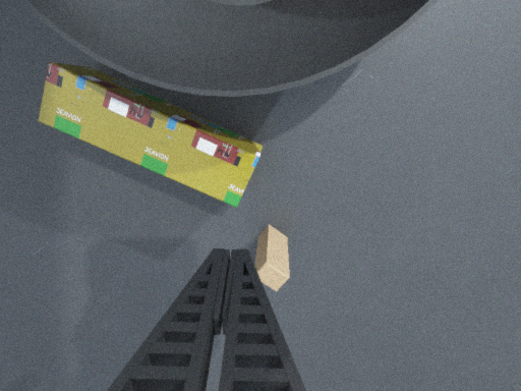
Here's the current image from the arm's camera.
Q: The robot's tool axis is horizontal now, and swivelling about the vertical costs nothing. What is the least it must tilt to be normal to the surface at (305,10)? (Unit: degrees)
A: 46 deg
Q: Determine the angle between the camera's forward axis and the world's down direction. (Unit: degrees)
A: 19 deg
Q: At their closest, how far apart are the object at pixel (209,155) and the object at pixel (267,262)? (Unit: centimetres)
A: 3.4 centimetres
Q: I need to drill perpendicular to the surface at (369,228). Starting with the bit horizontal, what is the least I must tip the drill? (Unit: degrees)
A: 90 deg
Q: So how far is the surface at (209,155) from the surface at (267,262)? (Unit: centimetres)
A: 7.1 centimetres
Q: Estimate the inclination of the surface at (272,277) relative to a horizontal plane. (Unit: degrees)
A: 0 deg
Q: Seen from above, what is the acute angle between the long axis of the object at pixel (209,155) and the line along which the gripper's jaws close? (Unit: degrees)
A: 23 deg
